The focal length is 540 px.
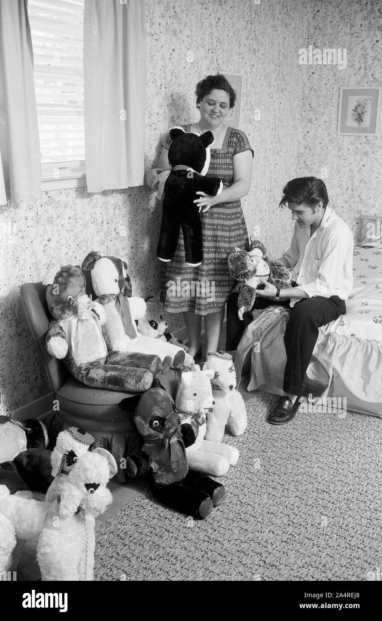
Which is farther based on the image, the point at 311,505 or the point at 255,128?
the point at 255,128

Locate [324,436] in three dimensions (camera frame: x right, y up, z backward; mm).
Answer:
(603, -569, -2447)

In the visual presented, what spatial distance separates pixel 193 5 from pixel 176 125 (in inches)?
26.0

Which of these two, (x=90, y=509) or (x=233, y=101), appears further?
(x=233, y=101)

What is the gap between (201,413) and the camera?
2.20 meters

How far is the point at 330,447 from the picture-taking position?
2.36 meters

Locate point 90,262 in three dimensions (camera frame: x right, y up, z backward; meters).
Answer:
(-0.44, 0.21, -2.34)

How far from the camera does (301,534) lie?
1.84m

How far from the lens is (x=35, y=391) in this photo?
251 cm

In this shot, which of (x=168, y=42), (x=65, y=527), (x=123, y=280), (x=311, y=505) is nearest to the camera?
(x=65, y=527)

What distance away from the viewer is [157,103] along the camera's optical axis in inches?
113

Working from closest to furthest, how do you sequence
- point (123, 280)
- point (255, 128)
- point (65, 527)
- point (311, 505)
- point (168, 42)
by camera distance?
point (65, 527) → point (311, 505) → point (123, 280) → point (168, 42) → point (255, 128)

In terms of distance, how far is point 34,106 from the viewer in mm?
2088

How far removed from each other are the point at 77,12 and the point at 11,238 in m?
1.00

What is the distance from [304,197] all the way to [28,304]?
1.36 m

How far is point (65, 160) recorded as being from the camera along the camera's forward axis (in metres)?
2.44

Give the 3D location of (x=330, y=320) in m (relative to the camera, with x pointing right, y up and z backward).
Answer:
(0.68, -0.05, -2.66)

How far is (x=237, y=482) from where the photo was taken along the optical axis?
6.94 feet

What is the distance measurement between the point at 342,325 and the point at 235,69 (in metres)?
1.90

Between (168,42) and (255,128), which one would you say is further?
(255,128)

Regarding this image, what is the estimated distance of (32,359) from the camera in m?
2.47

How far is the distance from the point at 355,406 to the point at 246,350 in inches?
24.1
